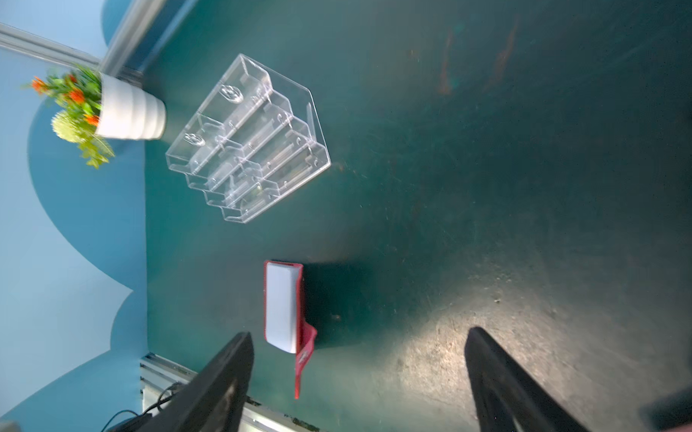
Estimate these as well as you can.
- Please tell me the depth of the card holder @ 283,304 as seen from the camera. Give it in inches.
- 12.9 in
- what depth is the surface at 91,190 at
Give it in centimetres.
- 63.6 cm
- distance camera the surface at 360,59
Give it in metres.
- 0.286 m
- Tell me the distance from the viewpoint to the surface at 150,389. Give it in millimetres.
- 640 mm
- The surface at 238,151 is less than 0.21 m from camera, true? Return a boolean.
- false
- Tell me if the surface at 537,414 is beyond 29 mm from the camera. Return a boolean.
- true
